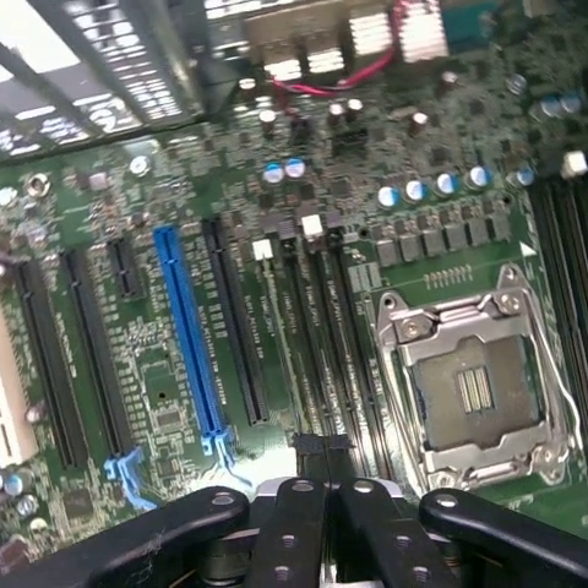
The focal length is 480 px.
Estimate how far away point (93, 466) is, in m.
0.212
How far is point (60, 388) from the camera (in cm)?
20.7
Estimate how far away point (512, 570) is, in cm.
8.7
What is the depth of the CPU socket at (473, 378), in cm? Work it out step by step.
True span: about 8.4 cm
Endpoints: (456, 299), (497, 482)
Span in pixels = sqrt((497 - 456)^2 + (482 - 299)^2) = 188 px
Depth = focal length * true span / span in pixels = 480 * 8.4 / 188 = 21.4 cm
